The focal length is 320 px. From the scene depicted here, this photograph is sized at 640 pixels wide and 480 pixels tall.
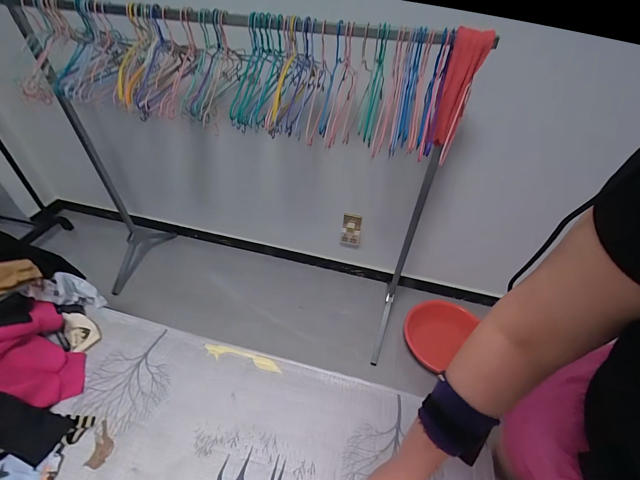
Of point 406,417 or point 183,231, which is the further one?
point 183,231

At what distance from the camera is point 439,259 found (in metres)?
1.303

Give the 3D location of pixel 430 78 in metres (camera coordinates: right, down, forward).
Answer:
(0.270, -0.393, 0.773)

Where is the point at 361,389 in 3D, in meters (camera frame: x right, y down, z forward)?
(0.099, 0.356, 0.757)

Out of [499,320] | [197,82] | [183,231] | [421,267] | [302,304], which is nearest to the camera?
[499,320]

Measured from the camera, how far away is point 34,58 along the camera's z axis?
1.120 metres

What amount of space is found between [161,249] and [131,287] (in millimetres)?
228

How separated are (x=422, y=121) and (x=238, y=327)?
124.9cm

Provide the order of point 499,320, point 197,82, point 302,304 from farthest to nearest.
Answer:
1. point 302,304
2. point 197,82
3. point 499,320

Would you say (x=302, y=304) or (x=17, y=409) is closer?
(x=17, y=409)

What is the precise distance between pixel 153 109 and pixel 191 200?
0.740m

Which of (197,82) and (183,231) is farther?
(183,231)

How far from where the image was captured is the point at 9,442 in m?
0.597

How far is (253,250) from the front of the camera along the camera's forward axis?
5.816ft

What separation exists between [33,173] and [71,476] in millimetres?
2102

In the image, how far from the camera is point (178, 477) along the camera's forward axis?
1.994 ft

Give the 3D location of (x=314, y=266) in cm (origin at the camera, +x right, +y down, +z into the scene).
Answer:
(-3.0, 14.3, 170.0)

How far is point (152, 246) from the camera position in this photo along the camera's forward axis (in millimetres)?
1670

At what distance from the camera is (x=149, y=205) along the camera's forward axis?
174.3 centimetres

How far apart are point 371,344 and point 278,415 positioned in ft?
2.883

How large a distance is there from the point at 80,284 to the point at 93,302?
6.1 cm

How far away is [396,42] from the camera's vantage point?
0.704 metres

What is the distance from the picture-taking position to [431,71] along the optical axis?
0.756 m
